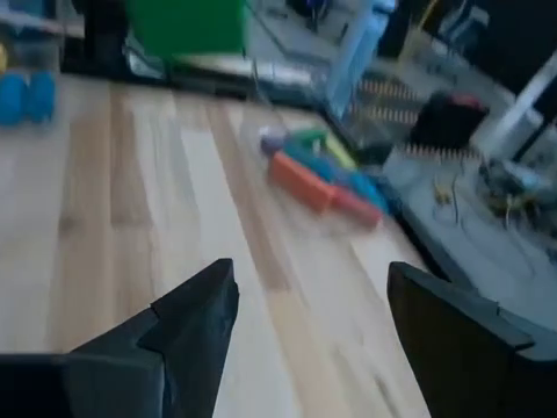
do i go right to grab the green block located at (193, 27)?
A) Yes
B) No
B
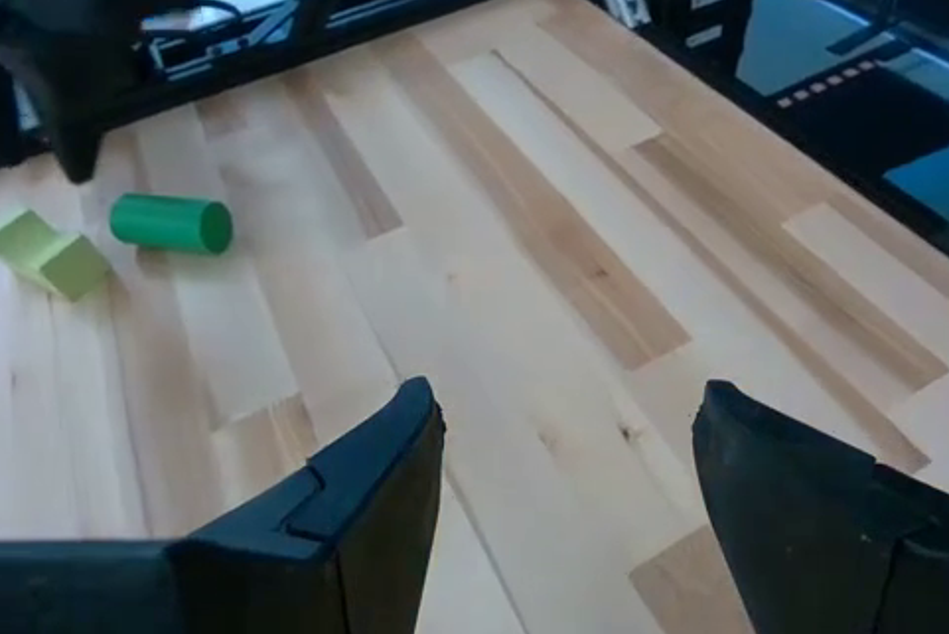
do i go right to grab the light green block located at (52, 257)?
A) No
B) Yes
A
